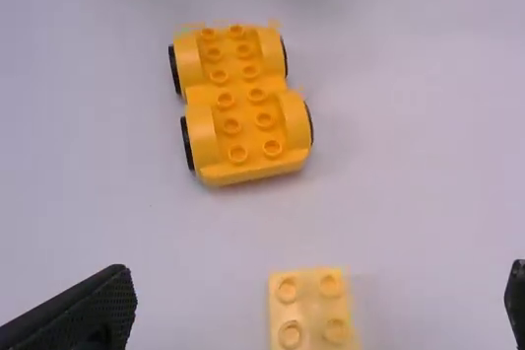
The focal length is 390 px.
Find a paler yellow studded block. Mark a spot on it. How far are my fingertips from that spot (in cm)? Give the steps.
Where the fingertips would meet: at (319, 284), depth ≈ 9.5 cm
Paler yellow studded block: at (311, 332), depth ≈ 14.3 cm
Forward = object depth - fingertip depth = 14.3 - 9.5 = 4.8 cm
Right of the fingertips ≈ -0.2 cm
Down from the fingertips ≈ 3.6 cm
Straight-line distance = √(forward² + right² + down²) = √(4.8² + (-0.2)² + 3.6²) = 6.0 cm
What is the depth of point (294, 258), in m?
0.18
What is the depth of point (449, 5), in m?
0.30
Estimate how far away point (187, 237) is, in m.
0.18
